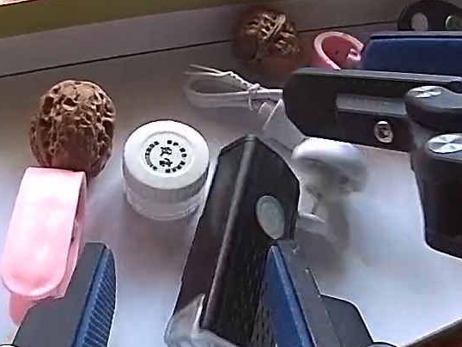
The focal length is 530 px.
Operator: Does the white jar at pixel (166, 161) have a width below 1 cm?
[A] No
[B] Yes
Robot: A
Operator: To bring the pink clip at pixel (41, 235) to the white jar at pixel (166, 161), is the motion to the right or to the left in the image?
[A] right
[B] left
Robot: A
Operator: Judging by the image, which way, down or up, should the pink clip at pixel (41, 235) go to reach the white jar at pixel (166, 161)?
[A] up
[B] down
Robot: A
